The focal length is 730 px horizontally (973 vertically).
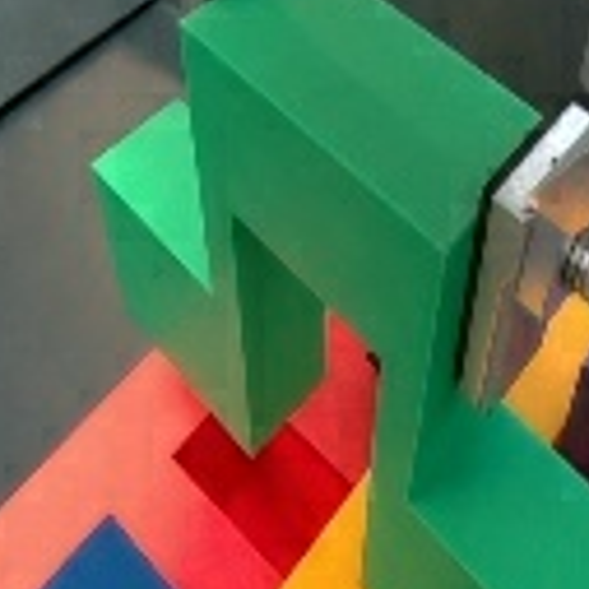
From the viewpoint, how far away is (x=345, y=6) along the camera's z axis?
0.140m

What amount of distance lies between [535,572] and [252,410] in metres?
0.084

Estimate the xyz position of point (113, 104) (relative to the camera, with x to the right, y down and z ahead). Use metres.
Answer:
(-0.106, -0.083, 0.442)

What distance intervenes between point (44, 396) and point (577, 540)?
0.255 m

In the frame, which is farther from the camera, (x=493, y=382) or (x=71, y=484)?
(x=71, y=484)

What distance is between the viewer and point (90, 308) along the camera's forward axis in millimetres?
358

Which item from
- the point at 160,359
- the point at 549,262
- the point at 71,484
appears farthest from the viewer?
the point at 160,359

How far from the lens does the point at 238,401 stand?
0.198 metres

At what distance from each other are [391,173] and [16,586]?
0.562 feet

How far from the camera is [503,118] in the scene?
123mm

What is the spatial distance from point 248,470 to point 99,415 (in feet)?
0.204

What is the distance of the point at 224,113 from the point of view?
141 millimetres

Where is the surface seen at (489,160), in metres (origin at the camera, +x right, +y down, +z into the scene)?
(0.031, -0.016, 0.117)

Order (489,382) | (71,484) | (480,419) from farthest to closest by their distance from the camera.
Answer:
(71,484) → (480,419) → (489,382)

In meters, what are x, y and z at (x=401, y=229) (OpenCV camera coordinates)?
(0.017, -0.007, 0.114)

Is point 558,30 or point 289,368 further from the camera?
point 558,30

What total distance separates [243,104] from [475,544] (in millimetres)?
80

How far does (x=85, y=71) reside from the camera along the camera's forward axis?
0.460 meters

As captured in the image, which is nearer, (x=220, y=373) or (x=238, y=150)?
(x=238, y=150)

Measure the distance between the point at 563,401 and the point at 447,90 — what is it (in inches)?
4.49

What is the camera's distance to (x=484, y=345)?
122mm

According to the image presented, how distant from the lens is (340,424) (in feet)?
0.820

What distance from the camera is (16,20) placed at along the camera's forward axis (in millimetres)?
448
